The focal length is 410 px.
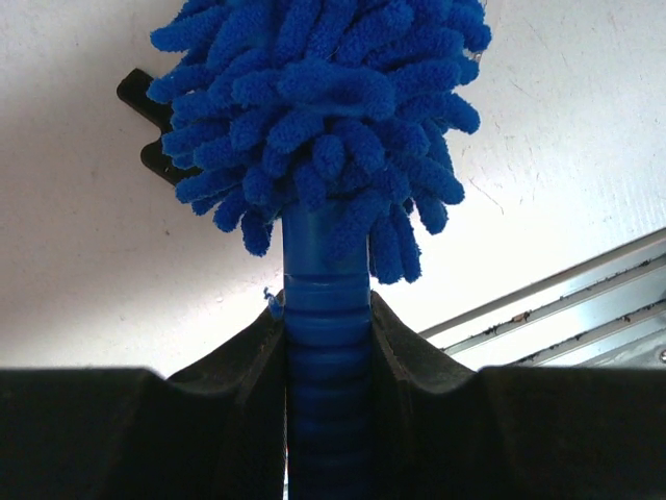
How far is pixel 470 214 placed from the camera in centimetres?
25.2

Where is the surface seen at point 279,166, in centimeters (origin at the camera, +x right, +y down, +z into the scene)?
(-1.4, -2.1, 10.4)

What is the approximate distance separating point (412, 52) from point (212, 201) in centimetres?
6.9

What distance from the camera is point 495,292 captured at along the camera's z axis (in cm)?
26.2

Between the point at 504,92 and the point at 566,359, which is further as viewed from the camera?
the point at 566,359

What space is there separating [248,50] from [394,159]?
1.87 inches

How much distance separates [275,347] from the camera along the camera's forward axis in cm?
9.4

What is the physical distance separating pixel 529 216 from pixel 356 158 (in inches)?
7.62

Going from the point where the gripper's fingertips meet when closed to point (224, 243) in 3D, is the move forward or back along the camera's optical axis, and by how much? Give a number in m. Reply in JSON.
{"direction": "forward", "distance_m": 0.101}

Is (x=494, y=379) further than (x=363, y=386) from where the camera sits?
No

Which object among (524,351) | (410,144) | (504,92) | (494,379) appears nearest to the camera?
(494,379)

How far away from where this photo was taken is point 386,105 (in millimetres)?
98

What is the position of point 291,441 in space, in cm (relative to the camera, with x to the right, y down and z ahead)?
(-1.2, 5.4, 11.6)

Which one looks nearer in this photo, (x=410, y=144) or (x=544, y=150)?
(x=410, y=144)

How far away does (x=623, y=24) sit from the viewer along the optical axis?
0.773 ft

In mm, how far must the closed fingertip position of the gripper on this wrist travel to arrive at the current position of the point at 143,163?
142

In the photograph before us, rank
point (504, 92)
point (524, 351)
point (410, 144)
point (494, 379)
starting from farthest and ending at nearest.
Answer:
point (524, 351)
point (504, 92)
point (410, 144)
point (494, 379)

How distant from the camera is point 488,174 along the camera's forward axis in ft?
0.81

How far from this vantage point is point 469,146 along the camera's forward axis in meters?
0.24

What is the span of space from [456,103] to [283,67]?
1.80 inches

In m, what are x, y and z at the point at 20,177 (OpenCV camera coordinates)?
(-0.186, -0.043, 0.240)

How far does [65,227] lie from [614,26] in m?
0.35

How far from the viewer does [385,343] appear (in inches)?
3.76

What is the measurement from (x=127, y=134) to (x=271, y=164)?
17.6cm

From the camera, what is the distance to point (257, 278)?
0.26 meters

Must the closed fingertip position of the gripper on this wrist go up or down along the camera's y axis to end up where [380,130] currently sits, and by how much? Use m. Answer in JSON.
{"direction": "up", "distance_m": 0.048}

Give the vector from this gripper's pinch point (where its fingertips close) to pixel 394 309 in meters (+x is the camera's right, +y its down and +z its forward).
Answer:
(0.041, 0.021, 0.113)
